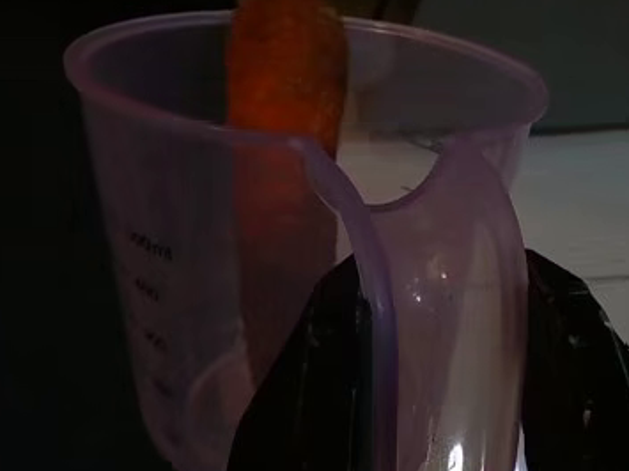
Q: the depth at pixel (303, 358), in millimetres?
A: 80 millimetres
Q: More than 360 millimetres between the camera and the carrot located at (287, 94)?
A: Nope
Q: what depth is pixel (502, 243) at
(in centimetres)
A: 10.2 centimetres
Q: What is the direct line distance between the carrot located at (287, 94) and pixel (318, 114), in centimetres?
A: 0.7 centimetres
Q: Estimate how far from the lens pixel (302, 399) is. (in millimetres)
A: 75 millimetres
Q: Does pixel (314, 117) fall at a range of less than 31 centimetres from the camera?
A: Yep
